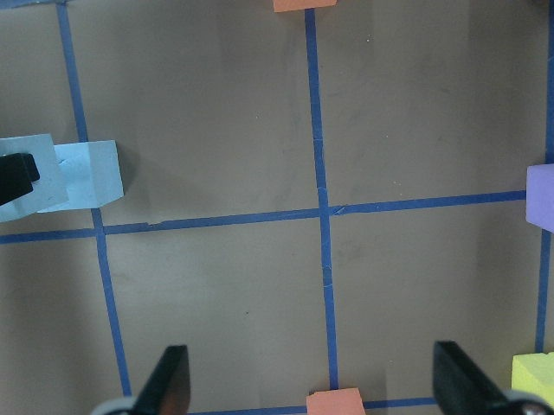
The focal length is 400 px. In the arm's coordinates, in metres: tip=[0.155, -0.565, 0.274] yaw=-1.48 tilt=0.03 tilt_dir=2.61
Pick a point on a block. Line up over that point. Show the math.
Block: pixel (531, 369)
Where the gripper would land: (294, 227)
Gap right in the picture ≈ 0.254 m
Gap up in the picture ≈ -0.158 m
Picture right, in the arm's axes = (cos(yaw), sin(yaw)) = (cos(-1.48), sin(-1.48)) = (0.091, -0.996)
Picture up, in the arm's axes = (-sin(yaw), cos(yaw)) = (0.996, 0.091)
Move = gap right × picture right + gap up × picture up = 0.254 × (0.091, -0.996) + (-0.158) × (0.996, 0.091) = (-0.134, -0.267) m
New position = tip + move = (0.155, -0.565) + (-0.134, -0.267) = (0.021, -0.832) m
Length of the move = √((-0.134)² + (-0.267)²) = 0.299 m
Lined up before the move (within 0.02 m)? 0.299 ≥ 0.02, so no
